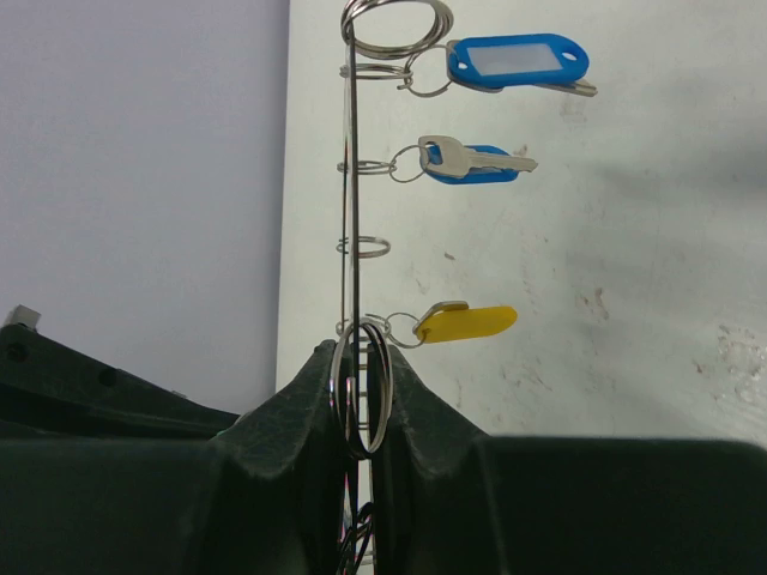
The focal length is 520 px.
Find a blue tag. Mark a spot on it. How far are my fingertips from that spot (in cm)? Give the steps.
Where the fingertips would meet: pixel (358, 350), depth ≈ 14.9 cm
Blue tag: pixel (532, 59), depth ≈ 17.7 cm
Ahead = object depth − fingertip depth = 17.7 − 14.9 = 2.8 cm
Right of the fingertips ≈ 5.9 cm
Down from the fingertips ≈ -9.6 cm
Straight-line distance = √(ahead² + right² + down²) = √(2.8² + 5.9² + (-9.6)²) = 11.6 cm
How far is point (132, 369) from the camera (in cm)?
68.9
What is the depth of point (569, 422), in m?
0.27
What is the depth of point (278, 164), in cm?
70.5
